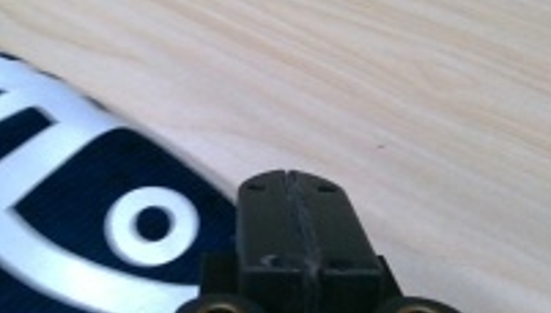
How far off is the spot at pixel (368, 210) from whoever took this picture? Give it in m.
0.180
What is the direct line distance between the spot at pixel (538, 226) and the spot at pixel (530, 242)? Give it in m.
0.006
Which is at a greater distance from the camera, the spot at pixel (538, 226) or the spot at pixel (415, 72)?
spot at pixel (415, 72)
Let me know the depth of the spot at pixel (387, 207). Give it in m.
0.180
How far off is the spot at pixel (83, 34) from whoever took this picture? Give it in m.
0.221
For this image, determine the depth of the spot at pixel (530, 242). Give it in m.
0.173
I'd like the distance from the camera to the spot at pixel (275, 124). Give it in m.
0.197
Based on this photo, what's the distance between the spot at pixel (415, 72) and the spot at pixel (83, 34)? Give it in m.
0.121
